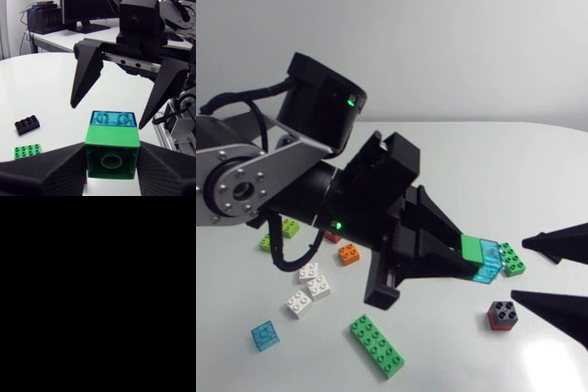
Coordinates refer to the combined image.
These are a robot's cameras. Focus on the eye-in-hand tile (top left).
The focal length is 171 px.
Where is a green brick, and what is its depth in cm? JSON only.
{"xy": [112, 152], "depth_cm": 9.8}
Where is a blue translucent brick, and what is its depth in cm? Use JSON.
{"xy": [112, 118], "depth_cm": 11.6}
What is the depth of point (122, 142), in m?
0.10
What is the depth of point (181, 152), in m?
0.34
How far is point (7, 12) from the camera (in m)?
1.07
